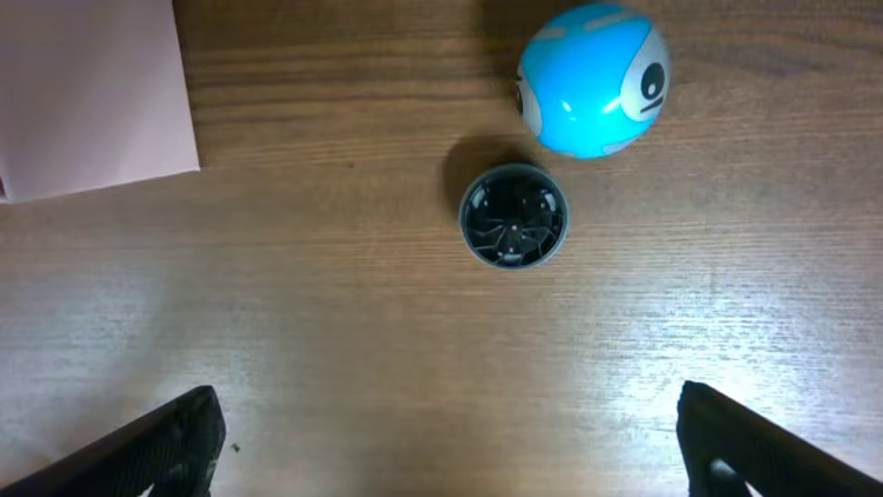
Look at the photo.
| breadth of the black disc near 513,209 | 5.1 cm |
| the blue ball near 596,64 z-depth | 16.2 cm |
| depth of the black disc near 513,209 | 21.1 cm |
